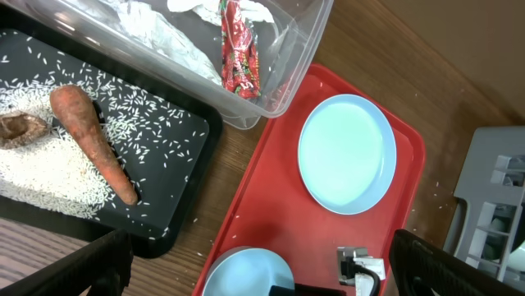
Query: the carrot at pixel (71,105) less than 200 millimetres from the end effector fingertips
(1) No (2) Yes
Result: 1
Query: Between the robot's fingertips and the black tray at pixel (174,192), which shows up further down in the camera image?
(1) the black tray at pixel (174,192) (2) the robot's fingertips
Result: 2
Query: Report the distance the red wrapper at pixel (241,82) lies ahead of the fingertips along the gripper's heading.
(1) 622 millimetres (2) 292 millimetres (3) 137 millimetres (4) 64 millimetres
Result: 2
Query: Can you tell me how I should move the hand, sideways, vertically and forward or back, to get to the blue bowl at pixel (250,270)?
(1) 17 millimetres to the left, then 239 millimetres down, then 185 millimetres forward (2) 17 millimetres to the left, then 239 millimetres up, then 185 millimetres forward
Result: 1
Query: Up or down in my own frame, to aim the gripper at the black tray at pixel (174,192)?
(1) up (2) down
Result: 2
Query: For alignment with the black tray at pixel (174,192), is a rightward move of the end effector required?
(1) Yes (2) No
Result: 2
